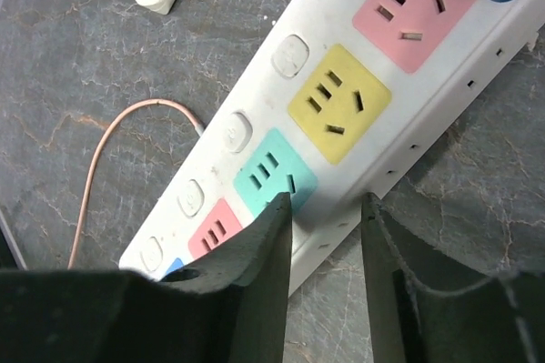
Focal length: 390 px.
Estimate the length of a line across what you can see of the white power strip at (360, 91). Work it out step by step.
Real size: about 7.8 cm
Edge pixels: (282, 16), (423, 151)
Apparent size = sqrt((423 - 282)^2 + (151 - 16)^2) = 195 px
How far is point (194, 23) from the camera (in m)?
0.242
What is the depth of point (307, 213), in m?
0.149
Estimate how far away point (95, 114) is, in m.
0.301
